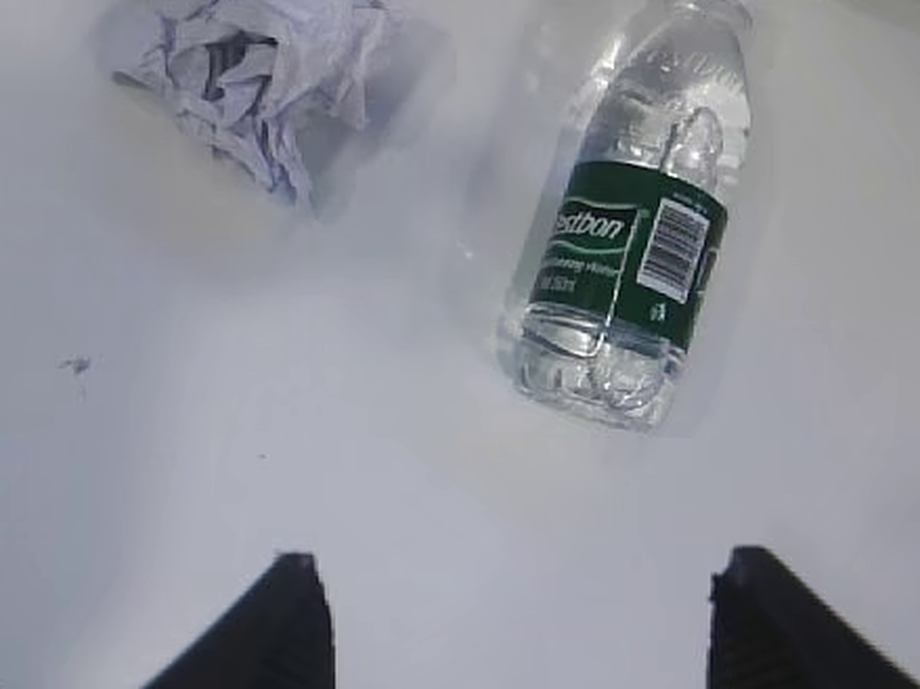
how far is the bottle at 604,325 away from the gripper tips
The bottle at 604,325 is 22.7 centimeters away.

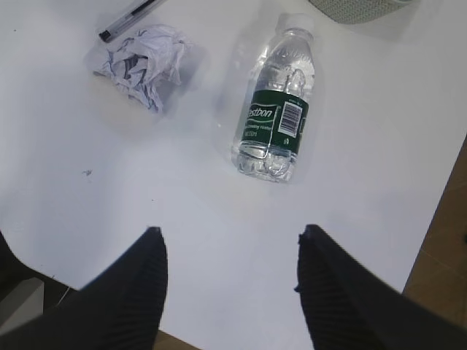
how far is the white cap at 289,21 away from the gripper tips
The white cap at 289,21 is 32.1 centimeters away.

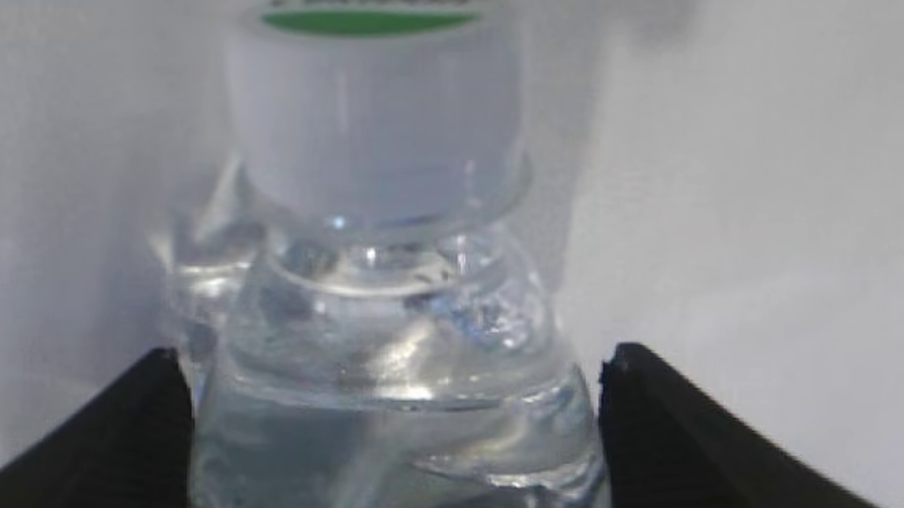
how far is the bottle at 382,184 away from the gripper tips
The bottle at 382,184 is 2.9 centimeters away.

